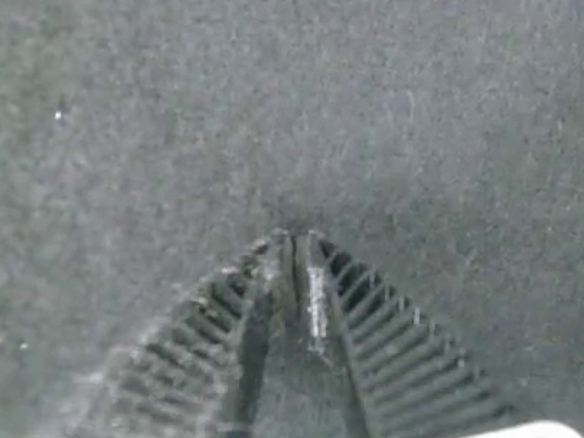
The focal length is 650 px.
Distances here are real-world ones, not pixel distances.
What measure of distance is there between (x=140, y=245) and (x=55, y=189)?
1.8 centimetres

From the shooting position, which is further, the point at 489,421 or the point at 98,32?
the point at 98,32

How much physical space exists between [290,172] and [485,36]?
0.04 m

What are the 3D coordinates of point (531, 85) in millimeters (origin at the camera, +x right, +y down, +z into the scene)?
(46, -26, 122)

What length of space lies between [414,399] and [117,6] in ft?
0.27

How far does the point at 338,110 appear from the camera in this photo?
0.12m

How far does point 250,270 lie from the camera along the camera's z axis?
0.11 metres

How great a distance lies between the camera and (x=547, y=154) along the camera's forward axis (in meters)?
0.12

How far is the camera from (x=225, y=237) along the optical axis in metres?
0.12

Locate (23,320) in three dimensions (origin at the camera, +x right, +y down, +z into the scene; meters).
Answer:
(-0.048, 0.018, 0.125)

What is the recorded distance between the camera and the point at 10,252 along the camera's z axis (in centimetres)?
12.3

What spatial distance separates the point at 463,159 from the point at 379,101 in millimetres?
20

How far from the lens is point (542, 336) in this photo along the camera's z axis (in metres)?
0.13

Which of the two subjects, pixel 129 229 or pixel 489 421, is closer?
pixel 489 421

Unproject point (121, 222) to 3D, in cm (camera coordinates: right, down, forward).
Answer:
(-3.1, 0.0, 12.3)

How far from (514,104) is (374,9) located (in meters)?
0.03

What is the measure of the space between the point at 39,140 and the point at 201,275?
3.7 cm

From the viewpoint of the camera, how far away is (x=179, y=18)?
4.63 inches

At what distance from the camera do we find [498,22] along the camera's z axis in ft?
0.39

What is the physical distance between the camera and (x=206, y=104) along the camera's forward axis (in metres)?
0.12
